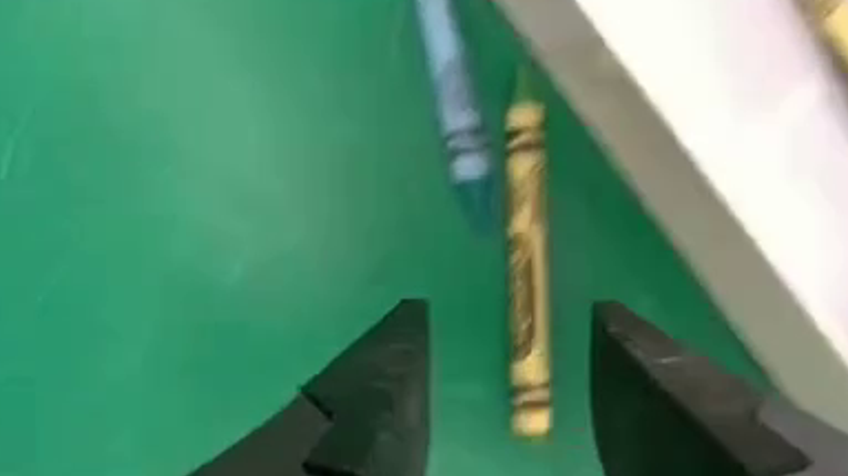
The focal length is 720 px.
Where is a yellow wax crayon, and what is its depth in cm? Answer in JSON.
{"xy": [525, 264], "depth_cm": 17.0}
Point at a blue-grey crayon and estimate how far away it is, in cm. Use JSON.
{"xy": [441, 45], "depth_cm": 17.3}
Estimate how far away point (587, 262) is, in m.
0.18
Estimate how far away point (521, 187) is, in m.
0.17
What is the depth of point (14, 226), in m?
0.17
